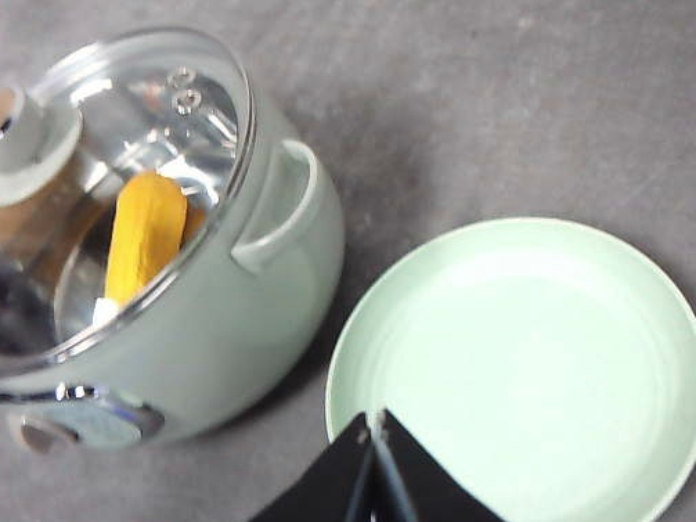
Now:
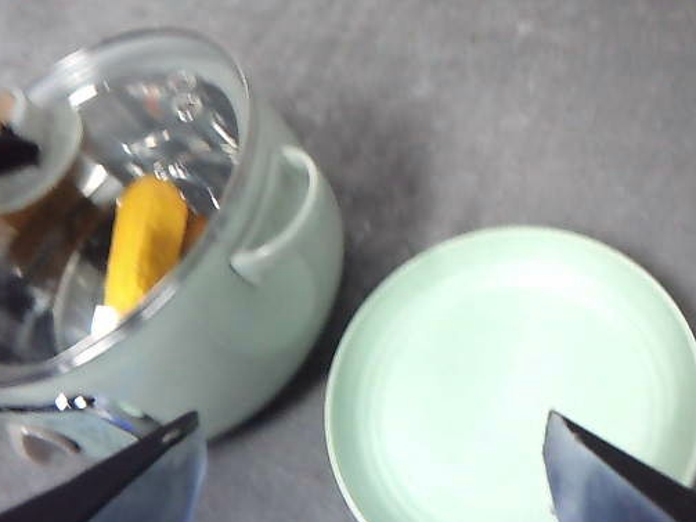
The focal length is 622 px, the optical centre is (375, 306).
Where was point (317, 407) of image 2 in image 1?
[317, 396]
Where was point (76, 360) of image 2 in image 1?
[74, 350]
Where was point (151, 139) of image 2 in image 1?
[152, 135]
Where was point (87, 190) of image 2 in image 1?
[87, 185]
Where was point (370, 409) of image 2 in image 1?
[371, 400]
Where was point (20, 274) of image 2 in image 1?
[20, 269]
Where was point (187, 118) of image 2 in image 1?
[186, 112]
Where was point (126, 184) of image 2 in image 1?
[127, 180]
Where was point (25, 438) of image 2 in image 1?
[24, 428]
